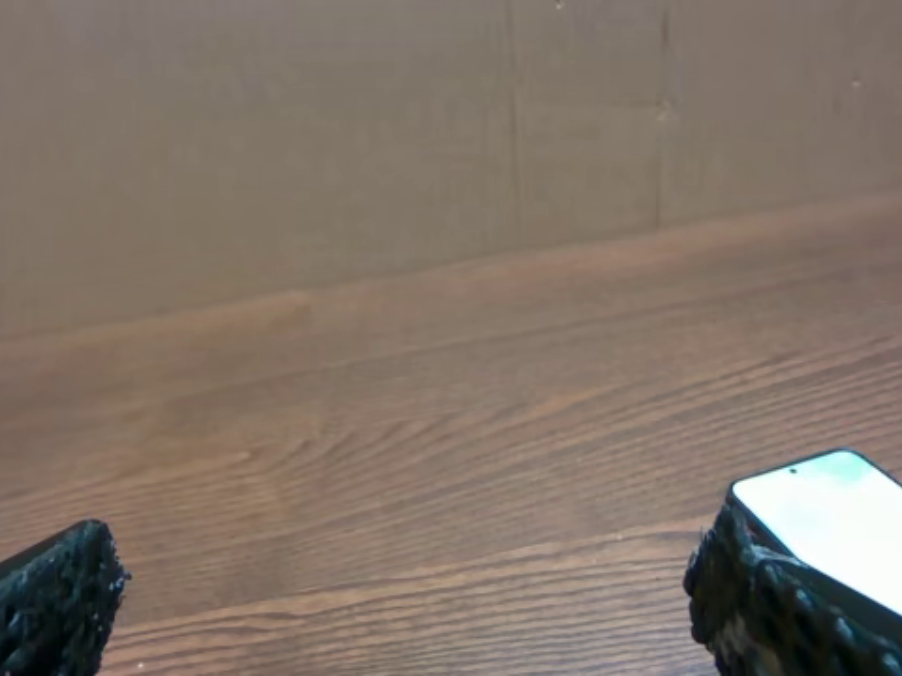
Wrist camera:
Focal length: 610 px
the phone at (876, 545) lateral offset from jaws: Right by 204 millimeters.
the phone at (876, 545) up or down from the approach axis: Down.
